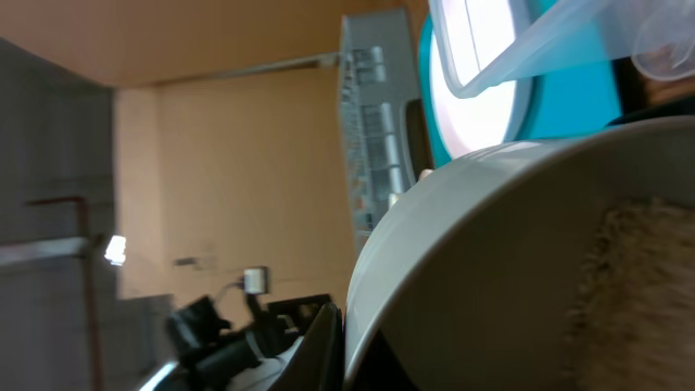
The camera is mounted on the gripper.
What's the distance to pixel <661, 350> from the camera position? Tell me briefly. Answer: The photo places pixel <661, 350> at a depth of 110 mm.
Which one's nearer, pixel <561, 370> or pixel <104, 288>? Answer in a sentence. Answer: When pixel <561, 370> and pixel <104, 288> are compared by distance to the camera, the closer is pixel <561, 370>.
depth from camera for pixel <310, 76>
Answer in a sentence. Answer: In this image, the depth of pixel <310, 76> is roughly 1178 mm.
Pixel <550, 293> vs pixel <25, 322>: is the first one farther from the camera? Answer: No.
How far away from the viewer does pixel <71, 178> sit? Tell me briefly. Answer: The camera sees pixel <71, 178> at a depth of 2063 mm.
